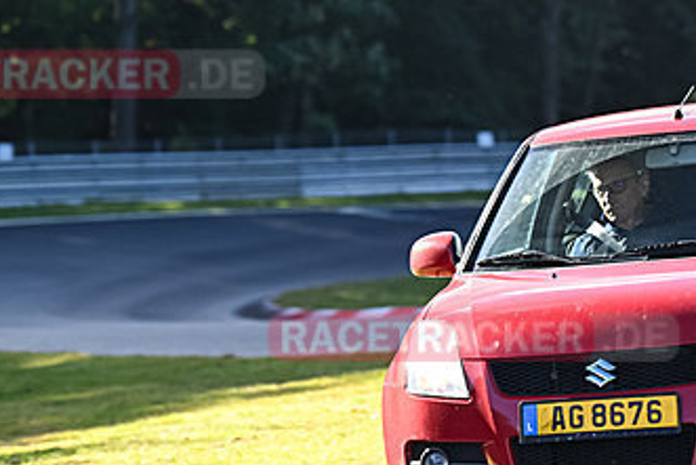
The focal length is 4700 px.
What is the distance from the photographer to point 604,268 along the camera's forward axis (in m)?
18.6

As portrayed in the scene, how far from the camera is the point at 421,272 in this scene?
20321mm

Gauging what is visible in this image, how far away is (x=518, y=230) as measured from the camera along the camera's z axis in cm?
1996

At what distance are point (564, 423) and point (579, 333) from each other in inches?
13.3

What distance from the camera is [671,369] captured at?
17224 mm

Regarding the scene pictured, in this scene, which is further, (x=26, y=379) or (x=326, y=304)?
(x=326, y=304)

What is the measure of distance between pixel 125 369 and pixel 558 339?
88.6 ft

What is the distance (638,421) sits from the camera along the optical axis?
676 inches

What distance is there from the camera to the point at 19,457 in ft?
98.7

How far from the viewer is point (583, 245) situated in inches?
763

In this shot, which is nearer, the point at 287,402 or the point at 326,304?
the point at 287,402

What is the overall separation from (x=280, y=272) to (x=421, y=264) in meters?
49.7

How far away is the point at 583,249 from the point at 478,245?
80cm

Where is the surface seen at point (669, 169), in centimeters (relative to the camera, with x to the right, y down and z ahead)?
(134, -26, 1958)

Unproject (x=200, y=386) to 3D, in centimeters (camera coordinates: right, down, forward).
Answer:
(-124, 130, 3984)

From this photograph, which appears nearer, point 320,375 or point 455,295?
point 455,295

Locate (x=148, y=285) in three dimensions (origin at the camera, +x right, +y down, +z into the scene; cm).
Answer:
(-278, 73, 6564)

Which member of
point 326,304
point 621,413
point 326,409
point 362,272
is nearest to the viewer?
point 621,413

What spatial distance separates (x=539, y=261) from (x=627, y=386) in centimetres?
208

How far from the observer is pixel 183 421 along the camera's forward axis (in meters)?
33.6

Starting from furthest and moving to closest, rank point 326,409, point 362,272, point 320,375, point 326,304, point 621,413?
point 362,272, point 326,304, point 320,375, point 326,409, point 621,413

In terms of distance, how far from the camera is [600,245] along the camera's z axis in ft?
63.3

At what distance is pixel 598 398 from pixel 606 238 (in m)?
2.15
